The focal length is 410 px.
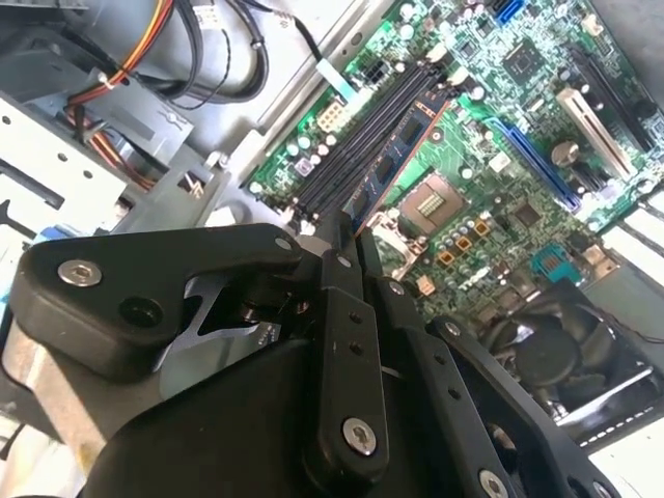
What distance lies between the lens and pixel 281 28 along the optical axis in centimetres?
27.2

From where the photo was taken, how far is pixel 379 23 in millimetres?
267

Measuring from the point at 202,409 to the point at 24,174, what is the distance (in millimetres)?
142

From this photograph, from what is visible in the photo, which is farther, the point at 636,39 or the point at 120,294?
the point at 636,39

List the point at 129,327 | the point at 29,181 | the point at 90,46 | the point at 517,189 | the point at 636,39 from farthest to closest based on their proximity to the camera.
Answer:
the point at 517,189, the point at 636,39, the point at 90,46, the point at 29,181, the point at 129,327

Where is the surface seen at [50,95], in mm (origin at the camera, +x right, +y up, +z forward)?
(-170, 92, 246)

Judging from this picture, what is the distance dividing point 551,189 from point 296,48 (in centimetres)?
21.6

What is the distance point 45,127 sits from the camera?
0.479 ft

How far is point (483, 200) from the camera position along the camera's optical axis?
32.3cm

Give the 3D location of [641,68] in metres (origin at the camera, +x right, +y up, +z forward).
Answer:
(0.207, 0.120, 0.271)

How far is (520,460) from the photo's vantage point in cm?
8.6

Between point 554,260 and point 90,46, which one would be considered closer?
point 90,46

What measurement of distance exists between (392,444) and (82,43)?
10.49 inches

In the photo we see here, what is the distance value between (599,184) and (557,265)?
2.73 inches

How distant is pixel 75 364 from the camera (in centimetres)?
6.5

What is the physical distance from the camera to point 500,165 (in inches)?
12.15

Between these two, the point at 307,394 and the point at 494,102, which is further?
the point at 494,102

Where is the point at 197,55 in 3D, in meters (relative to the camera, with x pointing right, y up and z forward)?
(-0.081, 0.117, 0.247)

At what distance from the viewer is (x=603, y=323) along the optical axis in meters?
0.26

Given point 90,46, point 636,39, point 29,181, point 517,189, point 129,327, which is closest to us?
point 129,327

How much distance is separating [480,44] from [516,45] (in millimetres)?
24

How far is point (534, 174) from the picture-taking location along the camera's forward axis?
31.2cm

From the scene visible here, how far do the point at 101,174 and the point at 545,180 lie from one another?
0.956 ft
